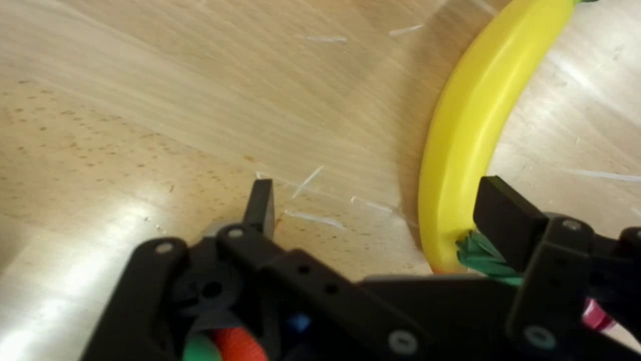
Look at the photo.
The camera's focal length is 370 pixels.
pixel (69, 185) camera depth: 8.4 inches
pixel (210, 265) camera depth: 4.1 inches
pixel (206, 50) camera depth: 7.6 inches
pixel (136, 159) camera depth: 8.3 inches
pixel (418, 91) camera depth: 8.3 inches
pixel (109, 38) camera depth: 7.4 inches
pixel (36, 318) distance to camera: 9.7 inches
